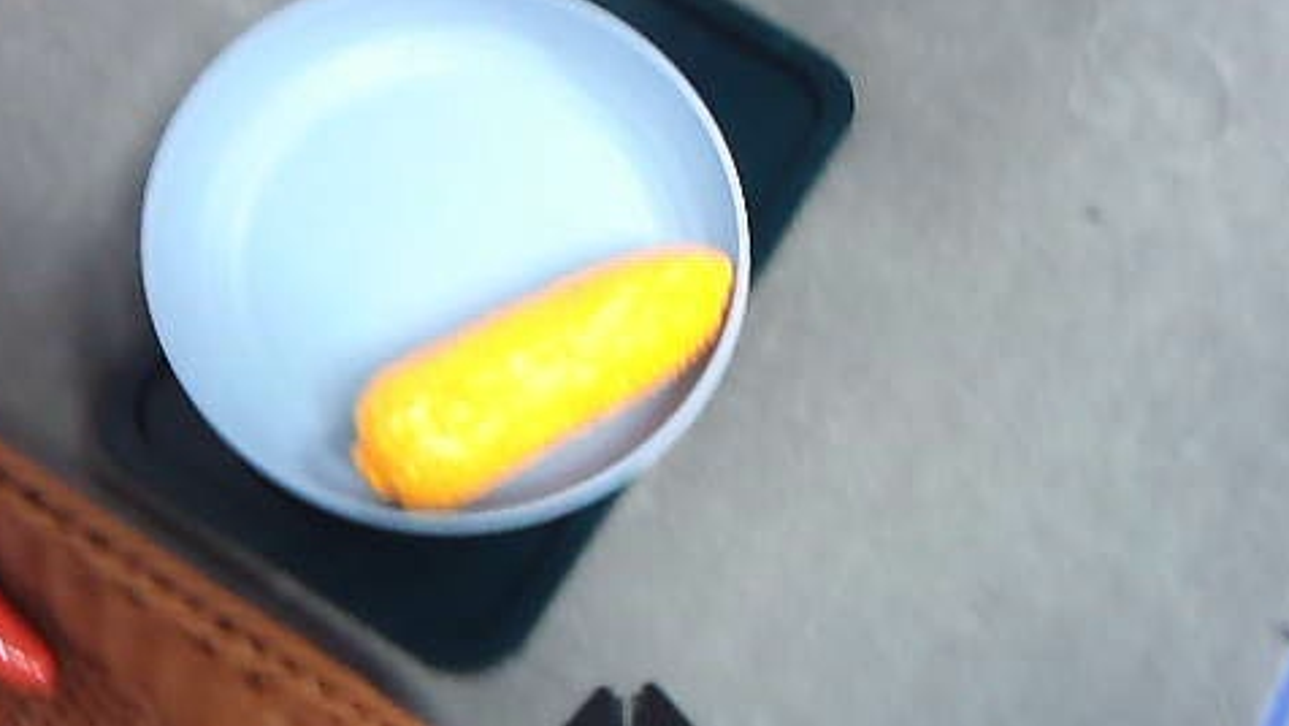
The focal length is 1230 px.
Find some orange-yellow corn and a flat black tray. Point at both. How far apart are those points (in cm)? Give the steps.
Orange-yellow corn: pixel (542, 372), depth ≈ 39.5 cm
Flat black tray: pixel (786, 74), depth ≈ 47.9 cm
Difference in the image plane ≈ 14.9 cm
Depth difference = 47.9 − 39.5 = 8.4 cm
Total distance = √(difference in the image plane² + depth difference²) = √(14.9² + 8.4²) = 17.1 cm
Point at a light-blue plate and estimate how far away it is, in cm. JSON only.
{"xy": [366, 150], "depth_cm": 45.9}
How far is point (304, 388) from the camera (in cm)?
42.7
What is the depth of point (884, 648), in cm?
41.5
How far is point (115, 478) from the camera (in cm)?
41.6
